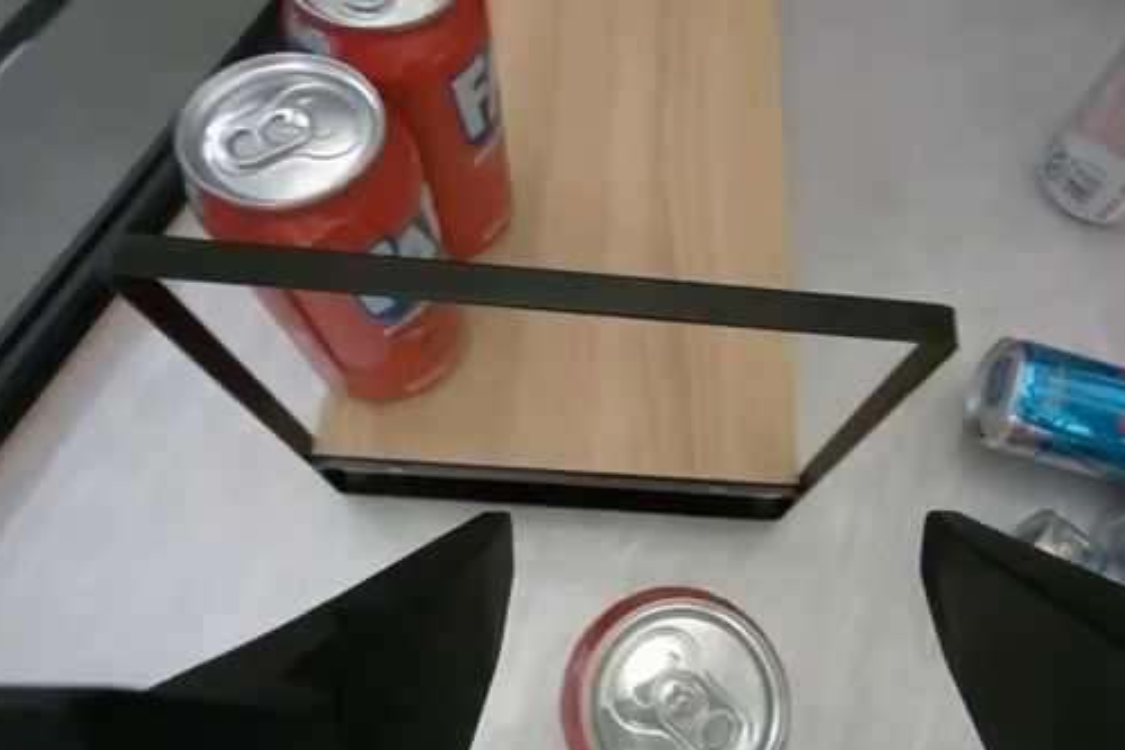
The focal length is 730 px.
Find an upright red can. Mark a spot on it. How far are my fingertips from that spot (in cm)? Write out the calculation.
Where the fingertips would meet: at (711, 542), depth: about 11.0 cm
Upright red can: at (674, 705), depth: about 18.9 cm
Forward = object depth - fingertip depth = 18.9 - 11.0 = 7.9 cm
Right of the fingertips: about -0.2 cm
Down from the fingertips: about 5.6 cm
Total distance = sqrt(forward^2 + right^2 + down^2) = sqrt(7.9^2 + (-0.2)^2 + 5.6^2) = 9.7 cm
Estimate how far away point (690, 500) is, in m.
0.339
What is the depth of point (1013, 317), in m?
0.391
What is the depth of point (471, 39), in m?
0.228
